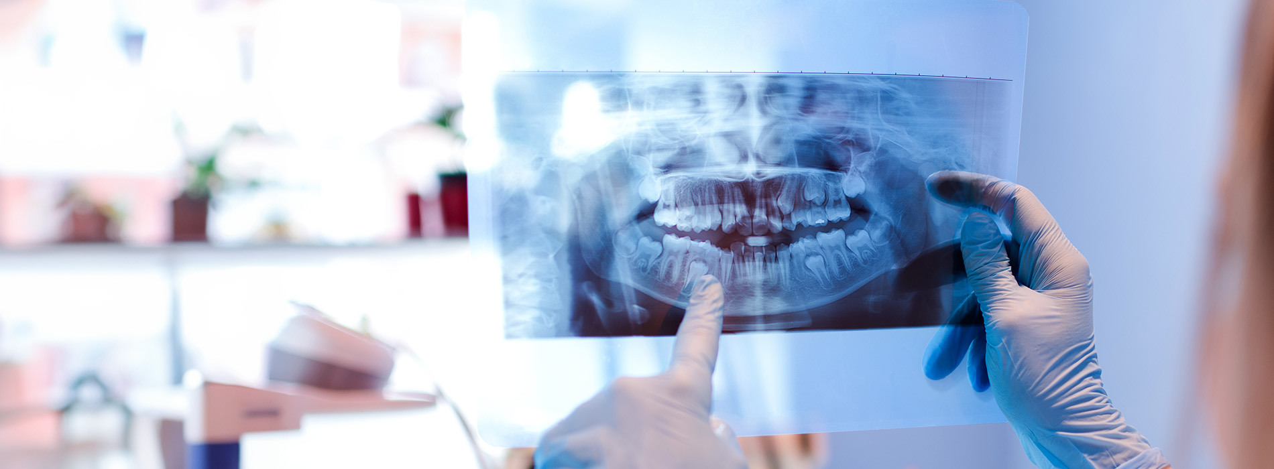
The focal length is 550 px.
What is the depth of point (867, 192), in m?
0.29
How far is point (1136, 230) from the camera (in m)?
0.32
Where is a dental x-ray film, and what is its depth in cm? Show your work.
Position in the image: (729, 197)
Edge pixels: (496, 213), (1000, 156)
Apparent size = √((1000 − 496)² + (213 − 156)²) = 507 px
Real size ≈ 26.0 cm
Depth = focal length × real size / apparent size = 550 × 26.0 / 507 = 28.2 cm
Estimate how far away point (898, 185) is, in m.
0.29
